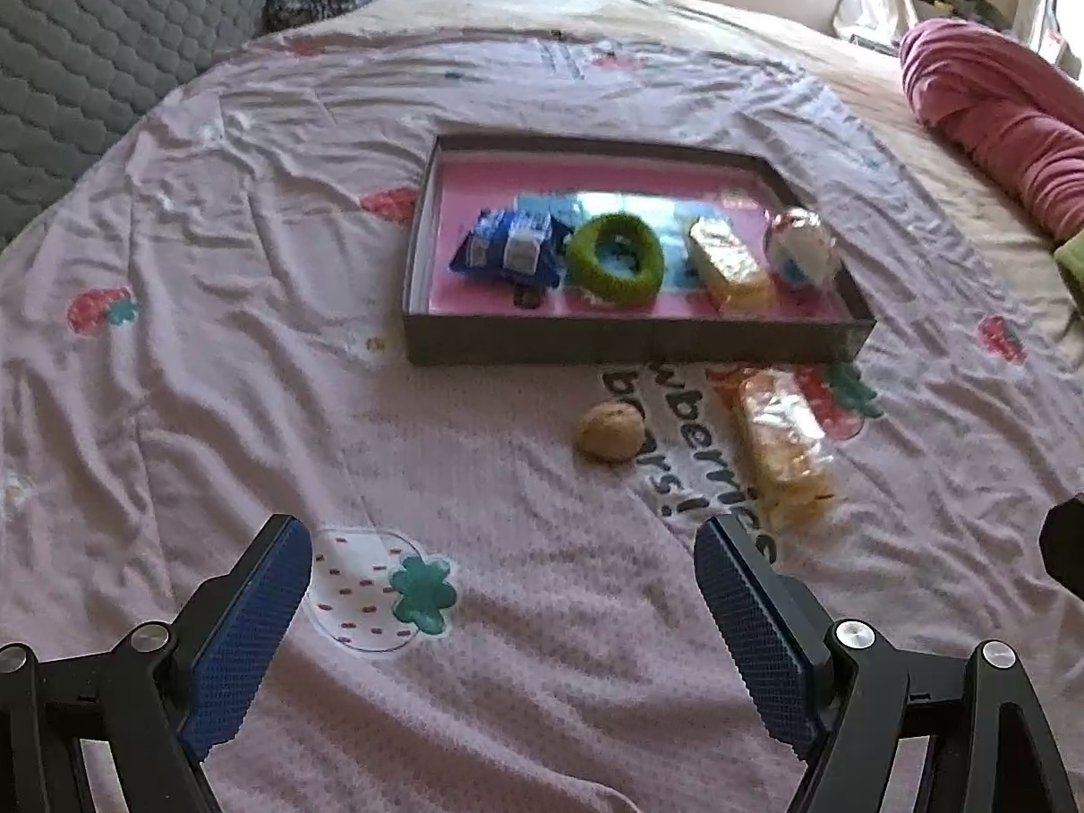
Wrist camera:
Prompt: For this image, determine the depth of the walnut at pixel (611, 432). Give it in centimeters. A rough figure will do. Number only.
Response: 26

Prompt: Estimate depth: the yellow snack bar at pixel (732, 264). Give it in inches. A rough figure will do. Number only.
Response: 13

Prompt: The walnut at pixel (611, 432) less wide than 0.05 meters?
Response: yes

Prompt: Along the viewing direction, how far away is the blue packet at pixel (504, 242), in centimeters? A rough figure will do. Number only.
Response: 34

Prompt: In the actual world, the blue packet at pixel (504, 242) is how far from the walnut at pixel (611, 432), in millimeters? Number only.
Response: 147

